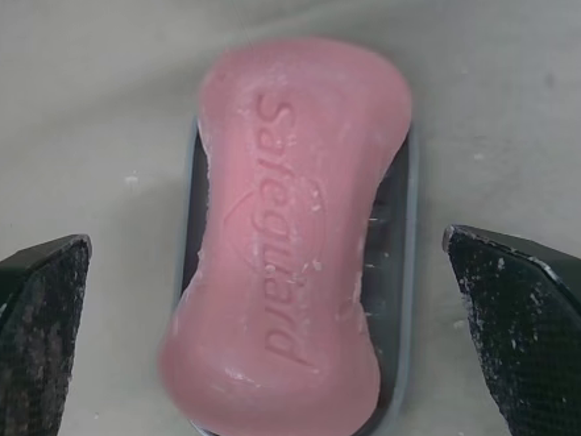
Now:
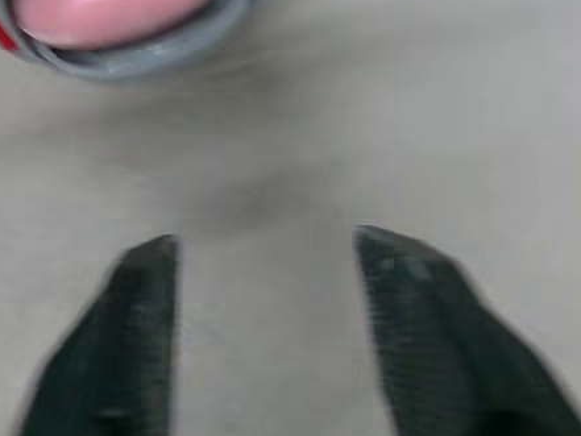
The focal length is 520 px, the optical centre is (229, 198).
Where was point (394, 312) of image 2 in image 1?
on the gripper
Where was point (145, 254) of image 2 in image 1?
on the gripper
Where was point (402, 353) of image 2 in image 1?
on the gripper
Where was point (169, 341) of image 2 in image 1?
on the gripper
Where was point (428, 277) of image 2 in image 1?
on the gripper
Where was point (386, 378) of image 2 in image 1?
on the gripper
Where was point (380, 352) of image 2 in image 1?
on the gripper
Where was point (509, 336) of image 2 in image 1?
on the gripper
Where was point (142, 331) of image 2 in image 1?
on the gripper
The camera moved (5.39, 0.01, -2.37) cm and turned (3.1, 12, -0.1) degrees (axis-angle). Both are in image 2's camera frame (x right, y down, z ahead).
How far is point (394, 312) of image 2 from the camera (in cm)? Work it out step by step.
Match in image 1: it moves with the camera, so can't triangulate
Estimated depth ≈ 8.4 cm
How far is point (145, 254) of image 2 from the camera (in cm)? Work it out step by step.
Match in image 1: it moves with the camera, so can't triangulate
Estimated depth ≈ 8.9 cm
